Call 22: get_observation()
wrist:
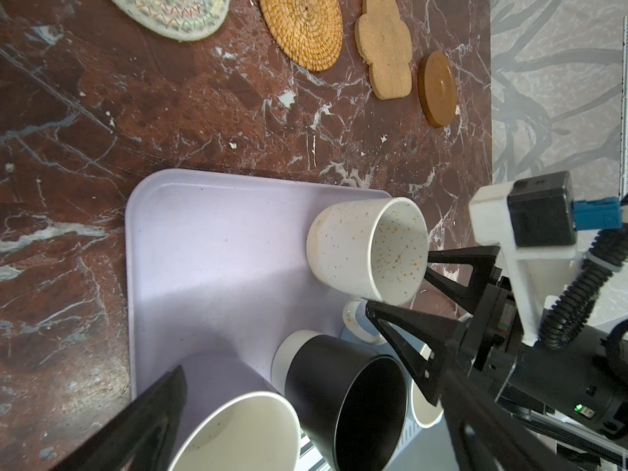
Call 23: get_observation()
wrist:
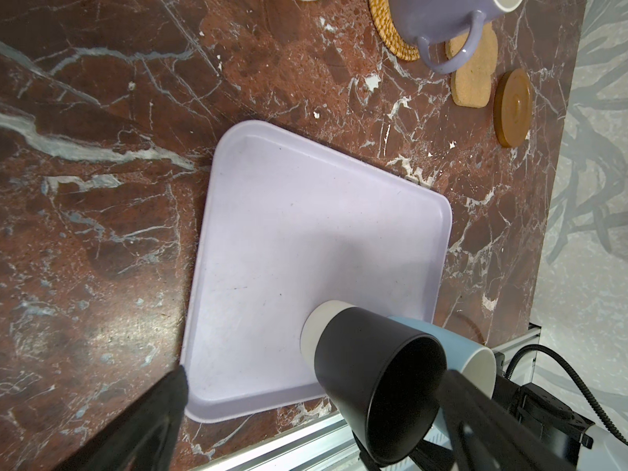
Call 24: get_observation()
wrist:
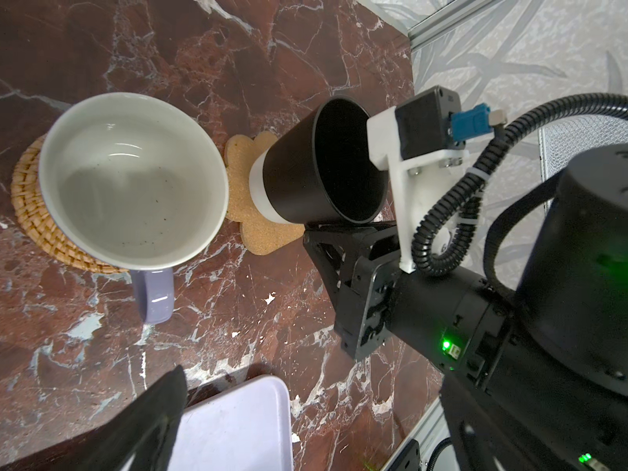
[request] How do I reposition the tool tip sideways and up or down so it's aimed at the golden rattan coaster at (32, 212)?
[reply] left by 18.1 centimetres, up by 2.2 centimetres
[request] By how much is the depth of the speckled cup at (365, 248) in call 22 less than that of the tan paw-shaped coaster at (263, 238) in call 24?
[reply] 7.9 centimetres
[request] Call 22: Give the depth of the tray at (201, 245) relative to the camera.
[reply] 21.8 centimetres
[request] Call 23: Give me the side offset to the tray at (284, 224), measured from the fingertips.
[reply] left by 2.3 centimetres
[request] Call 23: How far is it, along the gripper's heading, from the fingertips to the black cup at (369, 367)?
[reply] 6.1 centimetres
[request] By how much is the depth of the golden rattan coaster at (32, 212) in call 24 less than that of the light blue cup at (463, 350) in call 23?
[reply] 6.3 centimetres
